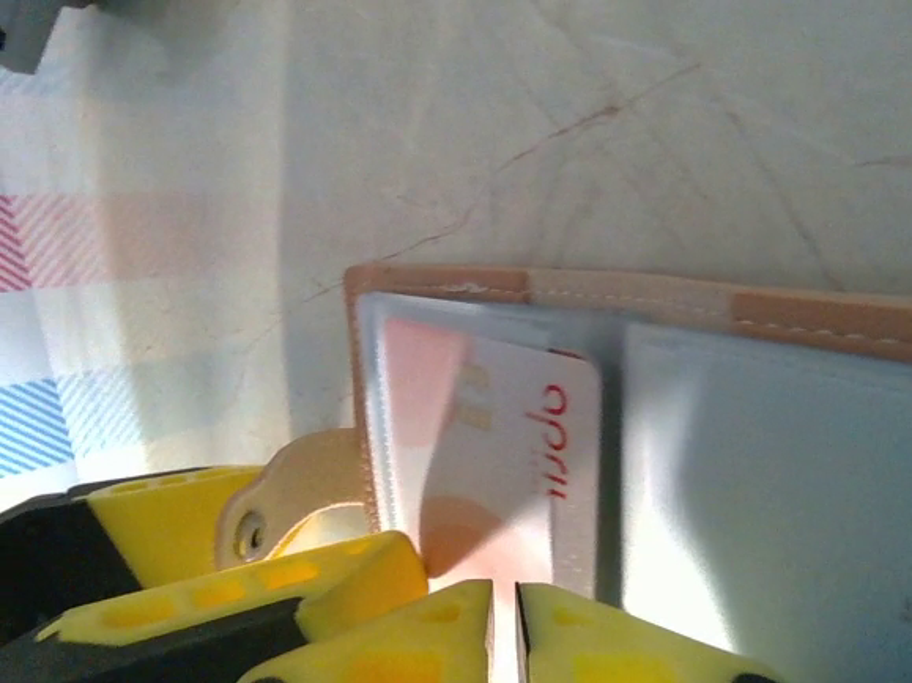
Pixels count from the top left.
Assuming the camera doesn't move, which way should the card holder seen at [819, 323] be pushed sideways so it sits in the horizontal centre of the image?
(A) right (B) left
(B)
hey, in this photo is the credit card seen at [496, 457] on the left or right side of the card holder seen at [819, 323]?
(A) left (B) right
(A)
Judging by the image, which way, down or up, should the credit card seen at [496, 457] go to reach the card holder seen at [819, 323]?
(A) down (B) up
(B)
